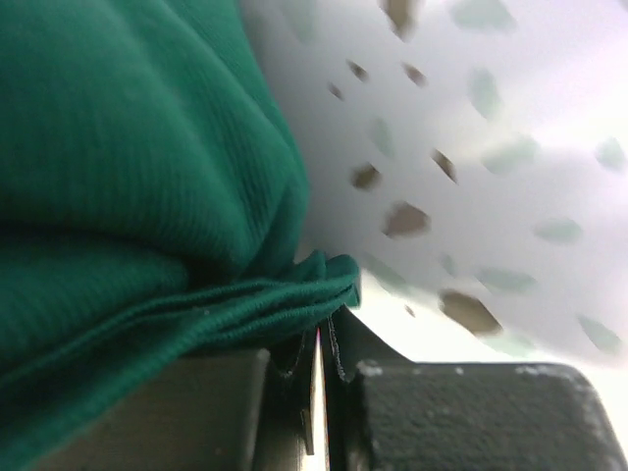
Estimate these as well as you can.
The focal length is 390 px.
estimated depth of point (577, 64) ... 8.0 cm
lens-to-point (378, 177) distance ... 13.2 cm
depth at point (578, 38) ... 7.8 cm
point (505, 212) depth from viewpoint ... 10.6 cm
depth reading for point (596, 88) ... 8.0 cm
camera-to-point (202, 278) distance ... 9.3 cm
